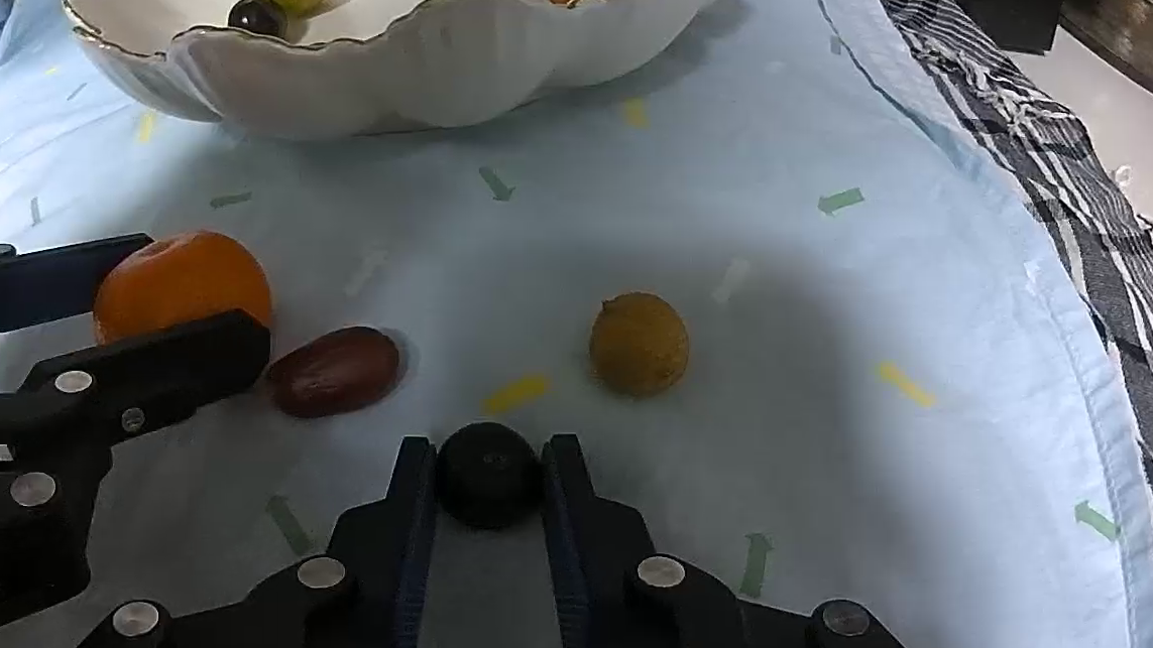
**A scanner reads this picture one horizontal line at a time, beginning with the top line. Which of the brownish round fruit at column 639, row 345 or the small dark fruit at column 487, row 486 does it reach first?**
the brownish round fruit

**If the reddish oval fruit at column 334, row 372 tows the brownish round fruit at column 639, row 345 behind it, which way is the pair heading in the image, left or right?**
left

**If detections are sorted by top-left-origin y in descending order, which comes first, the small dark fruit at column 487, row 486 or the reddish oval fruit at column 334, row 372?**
the small dark fruit

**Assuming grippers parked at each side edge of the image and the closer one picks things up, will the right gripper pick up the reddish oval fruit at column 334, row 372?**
no

